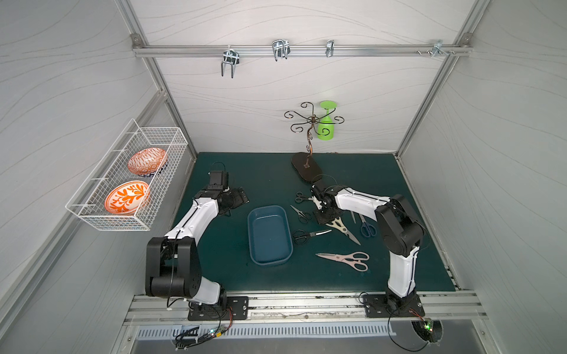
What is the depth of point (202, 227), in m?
0.55
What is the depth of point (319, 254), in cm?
87.0
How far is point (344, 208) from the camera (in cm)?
69.0
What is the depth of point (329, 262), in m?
0.86
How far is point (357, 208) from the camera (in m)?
0.64
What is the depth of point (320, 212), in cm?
86.8
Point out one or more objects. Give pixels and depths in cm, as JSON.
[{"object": "pink handled scissors", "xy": [359, 264], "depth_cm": 84.6}]
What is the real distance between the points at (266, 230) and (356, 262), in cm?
39.0
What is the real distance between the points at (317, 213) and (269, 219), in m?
0.22
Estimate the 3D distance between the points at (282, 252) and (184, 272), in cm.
48.8
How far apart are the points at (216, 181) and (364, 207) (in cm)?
46.9
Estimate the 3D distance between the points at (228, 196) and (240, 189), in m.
0.09
